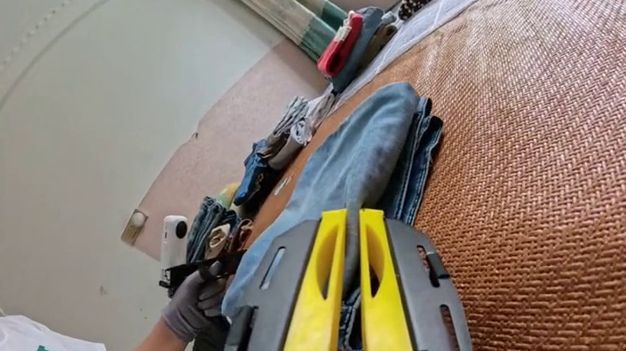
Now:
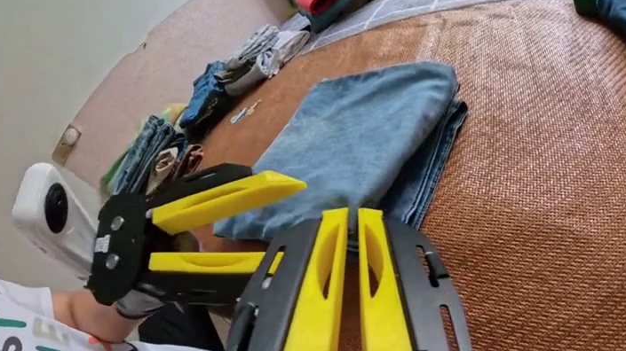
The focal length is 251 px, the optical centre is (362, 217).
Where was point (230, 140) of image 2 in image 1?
[272, 209]
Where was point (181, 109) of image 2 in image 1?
[235, 188]
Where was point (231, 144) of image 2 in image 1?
[272, 213]
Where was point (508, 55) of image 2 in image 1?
[507, 36]
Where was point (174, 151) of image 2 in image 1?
[226, 227]
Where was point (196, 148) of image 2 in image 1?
[246, 222]
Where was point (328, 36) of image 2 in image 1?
[348, 92]
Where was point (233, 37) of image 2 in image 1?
[276, 116]
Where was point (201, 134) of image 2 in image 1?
[253, 210]
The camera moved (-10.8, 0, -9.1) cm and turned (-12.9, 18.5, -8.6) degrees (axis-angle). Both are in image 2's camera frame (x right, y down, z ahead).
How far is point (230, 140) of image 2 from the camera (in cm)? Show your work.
Match in image 1: (272, 209)
Lens distortion: too large to triangulate
Depth ≈ 82.0 cm
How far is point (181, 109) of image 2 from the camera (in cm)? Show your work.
Match in image 1: (235, 188)
Lens distortion: too large to triangulate
Depth ≈ 119.5 cm
